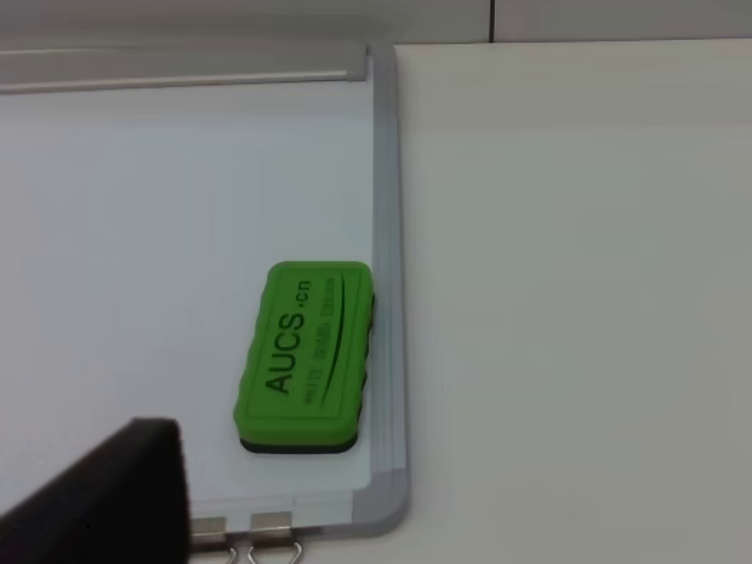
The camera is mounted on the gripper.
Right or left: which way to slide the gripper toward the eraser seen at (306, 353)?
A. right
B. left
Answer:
B. left
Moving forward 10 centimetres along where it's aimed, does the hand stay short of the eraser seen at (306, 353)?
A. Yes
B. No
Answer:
A. Yes
